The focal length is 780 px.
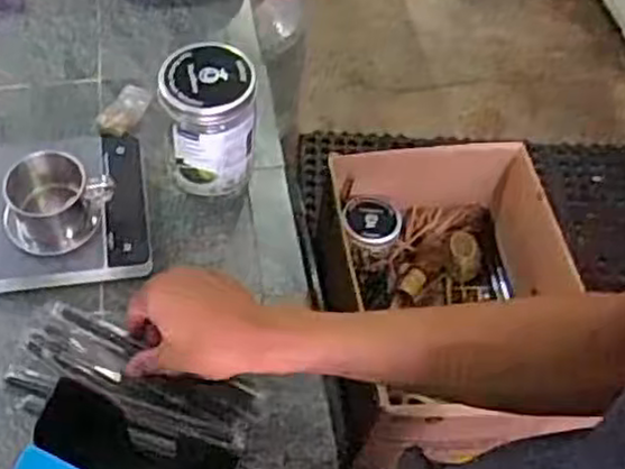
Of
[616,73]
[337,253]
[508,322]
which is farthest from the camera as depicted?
[616,73]

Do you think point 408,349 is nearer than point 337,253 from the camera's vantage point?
Yes

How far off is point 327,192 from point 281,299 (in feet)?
2.072

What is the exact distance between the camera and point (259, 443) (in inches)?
25.73

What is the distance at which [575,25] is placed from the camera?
2509 millimetres

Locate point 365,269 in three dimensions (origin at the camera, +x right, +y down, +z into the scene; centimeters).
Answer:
(8.2, 5.6, 133.3)

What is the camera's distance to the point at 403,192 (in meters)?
1.334

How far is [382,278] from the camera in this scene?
1338 millimetres

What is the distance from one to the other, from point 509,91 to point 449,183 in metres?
1.141

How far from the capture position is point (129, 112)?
2.728ft

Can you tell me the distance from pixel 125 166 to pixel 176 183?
56 millimetres

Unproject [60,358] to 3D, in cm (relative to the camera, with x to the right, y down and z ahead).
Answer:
(-22.2, 11.0, 67.2)

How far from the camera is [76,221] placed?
721mm

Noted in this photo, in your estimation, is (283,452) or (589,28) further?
(589,28)

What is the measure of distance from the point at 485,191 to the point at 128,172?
732 mm

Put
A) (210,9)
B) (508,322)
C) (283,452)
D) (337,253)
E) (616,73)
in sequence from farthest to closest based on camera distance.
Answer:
(616,73), (337,253), (210,9), (283,452), (508,322)

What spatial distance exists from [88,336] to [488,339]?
33.8cm

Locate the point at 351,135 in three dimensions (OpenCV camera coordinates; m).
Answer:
(0.101, -0.272, 2.168)

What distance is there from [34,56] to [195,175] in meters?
0.294

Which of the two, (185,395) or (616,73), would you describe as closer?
(185,395)

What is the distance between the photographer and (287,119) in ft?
6.817

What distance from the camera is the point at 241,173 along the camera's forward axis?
768 mm

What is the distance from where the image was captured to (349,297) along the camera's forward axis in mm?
1319
